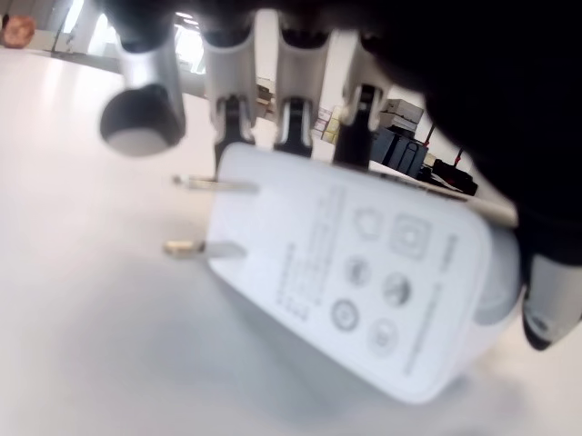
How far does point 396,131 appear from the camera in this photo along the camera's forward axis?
14.515 feet

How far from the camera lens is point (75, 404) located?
4.6 cm
